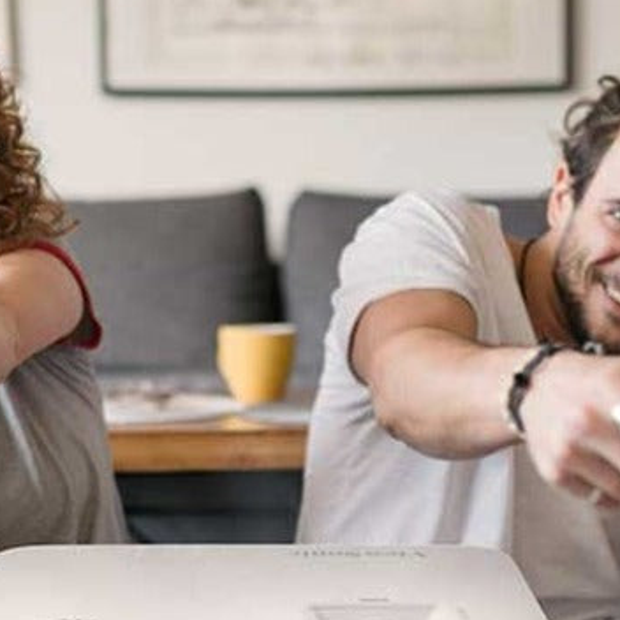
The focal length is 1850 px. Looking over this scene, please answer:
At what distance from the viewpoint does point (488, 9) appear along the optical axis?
106 centimetres

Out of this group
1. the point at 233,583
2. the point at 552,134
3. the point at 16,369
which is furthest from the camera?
the point at 552,134

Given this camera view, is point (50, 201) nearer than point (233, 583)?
No

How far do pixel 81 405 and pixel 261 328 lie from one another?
260 mm

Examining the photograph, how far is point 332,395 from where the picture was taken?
112cm

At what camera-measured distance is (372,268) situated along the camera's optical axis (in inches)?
42.3

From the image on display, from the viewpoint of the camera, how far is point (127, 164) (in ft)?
4.21

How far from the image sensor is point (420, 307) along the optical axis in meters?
1.04

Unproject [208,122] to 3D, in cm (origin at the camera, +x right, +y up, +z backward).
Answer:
(-8, 14, -138)

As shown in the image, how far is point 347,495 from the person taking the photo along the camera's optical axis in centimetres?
110

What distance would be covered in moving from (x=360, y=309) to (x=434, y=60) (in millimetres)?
336

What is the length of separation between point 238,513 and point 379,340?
0.17 meters

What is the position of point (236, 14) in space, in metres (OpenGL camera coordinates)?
(-0.05, 0.22, -1.37)

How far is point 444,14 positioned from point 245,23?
16cm

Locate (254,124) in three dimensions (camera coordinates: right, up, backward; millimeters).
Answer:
(-42, 139, -1399)

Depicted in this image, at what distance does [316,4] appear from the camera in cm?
131

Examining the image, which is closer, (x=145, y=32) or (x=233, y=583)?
(x=233, y=583)

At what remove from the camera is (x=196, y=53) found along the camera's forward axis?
1.32m

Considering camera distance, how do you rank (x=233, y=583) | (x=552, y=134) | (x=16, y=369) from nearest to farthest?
1. (x=233, y=583)
2. (x=16, y=369)
3. (x=552, y=134)

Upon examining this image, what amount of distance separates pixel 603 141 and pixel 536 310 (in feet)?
0.34

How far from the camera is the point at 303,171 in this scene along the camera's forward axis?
52.9 inches

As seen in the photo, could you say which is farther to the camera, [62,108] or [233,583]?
[62,108]

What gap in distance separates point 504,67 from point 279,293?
0.28 metres
